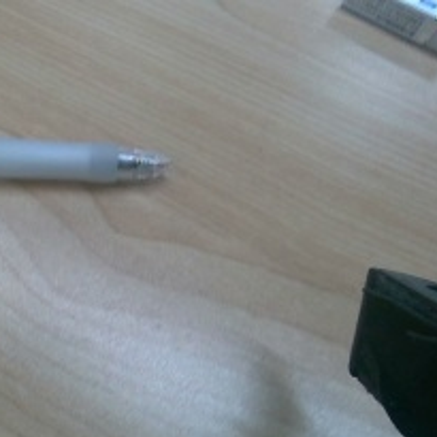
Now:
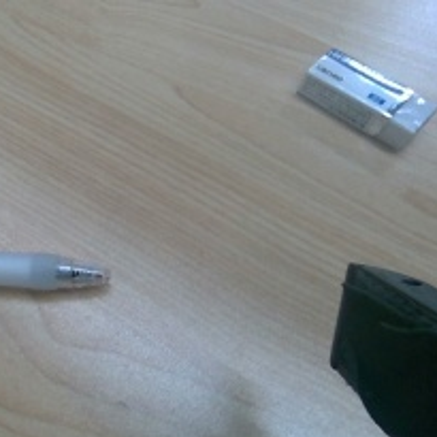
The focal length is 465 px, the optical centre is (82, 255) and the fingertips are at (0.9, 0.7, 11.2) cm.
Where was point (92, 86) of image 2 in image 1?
out of view
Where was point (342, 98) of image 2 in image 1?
[391, 5]
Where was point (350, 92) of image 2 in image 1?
out of view
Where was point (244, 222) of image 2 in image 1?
[300, 122]
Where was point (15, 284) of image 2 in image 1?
[72, 177]
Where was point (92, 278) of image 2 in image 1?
[154, 168]
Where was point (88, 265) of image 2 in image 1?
[151, 154]
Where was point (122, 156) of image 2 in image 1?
[170, 62]
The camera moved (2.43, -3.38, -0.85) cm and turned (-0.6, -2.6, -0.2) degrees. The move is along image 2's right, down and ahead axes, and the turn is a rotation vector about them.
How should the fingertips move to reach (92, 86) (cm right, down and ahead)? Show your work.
In image 1: out of view, so can't triangulate
Estimated depth ≈ 18.7 cm
Right of the camera = (x - centre x) * depth / focal length = (92 - 82) * 18.7 / 465 = 0.4 cm
Down from the camera = (y - centre y) * depth / focal length = (86 - 255) * 18.7 / 465 = -6.8 cm
From the fingertips = (right, down, depth) - fingertips = (0.4, -6.8, 18.7) - (0.9, 0.7, 11.2) = (-0.5, -7.5, 7.5) cm
Between the fingers? no
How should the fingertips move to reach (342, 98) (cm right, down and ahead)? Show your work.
In image 1: (391, 5)
Lens distortion: small
Corrected for the turn = (391, 5) rotated by (0.6, 2.6, 0.2) degrees = (425, -8)
Shift in y = -8 - 98 = -106 px
Pixels from centre = -8 - 255 = -263 px
Depth = (focal length * move down - pixels from centre * move ahead) / shift = (465 * (-3.38) - (-263) * (-0.85)) / (-106) = (-1571.7 - 223.55) / (-106) = -1795.25 / (-106) = 16.9 cm
Right of the camera = (x - centre x) * depth / focal length = (342 - 82) * 16.9 / 465 = 9.4 cm
Down from the camera = (y - centre y) * depth / focal length = (98 - 255) * 16.9 / 465 = -5.7 cm
From the fingertips = (right, down, depth) - fingertips = (9.4, -5.7, 16.9) - (0.9, 0.7, 11.2) = (8.5, -6.4, 5.7) cm
Between the fingers? no
